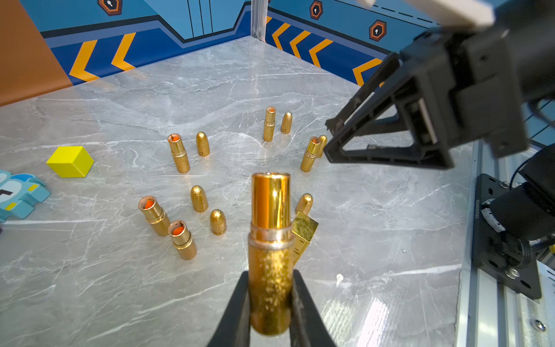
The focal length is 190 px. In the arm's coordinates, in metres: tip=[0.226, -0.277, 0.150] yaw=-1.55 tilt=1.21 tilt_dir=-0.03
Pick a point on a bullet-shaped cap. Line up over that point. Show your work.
Bullet-shaped cap: at (199, 200)
Spot straight below the gripper: (271, 279)
Gap right in the image ≈ -0.077 m
Gap up in the image ≈ 0.112 m
Image right, in the arm's axes = (cos(yaw), sin(yaw)) = (cos(-1.55), sin(-1.55)) = (0.021, -1.000)
Image up, in the arm's axes = (-sin(yaw), cos(yaw)) = (1.000, 0.021)
Move = gap right * image right + gap up * image up = -0.077 * (0.021, -1.000) + 0.112 * (1.000, 0.021) = (0.110, 0.079) m
Target = tip + move = (0.226, -0.277) + (0.110, 0.079) = (0.336, -0.198) m
Distance to move = sqrt(0.110^2 + 0.079^2) = 0.135 m
Lined up before the move (within 0.02 m)? 0.135 >= 0.02, so no
